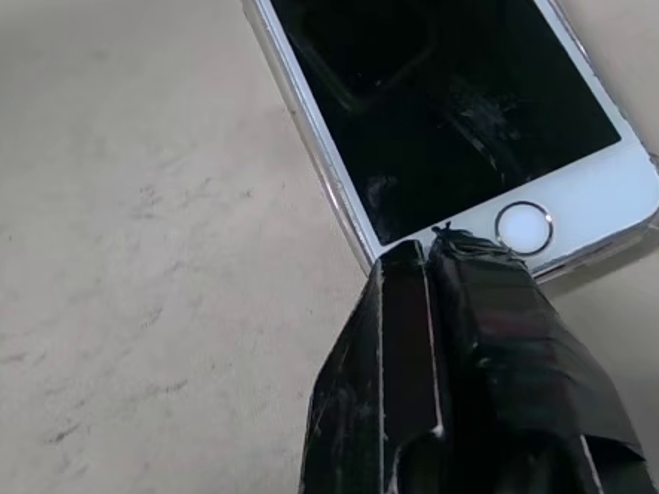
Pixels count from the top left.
> Checking: how far is pixel (510, 162) from my camera right now? A rough figure will do. Answer in a sentence.
Pixel (510, 162) is at a depth of 0.11 m.
> Tell me the distance from the viewpoint to pixel (393, 34). A rough figure will do. Answer in a sentence.
The image puts pixel (393, 34) at a depth of 0.12 m.
> Tell me the distance from the viewpoint to pixel (142, 188). A rough figure will do. Answer in a sentence.
The estimated depth of pixel (142, 188) from the camera is 0.13 m.
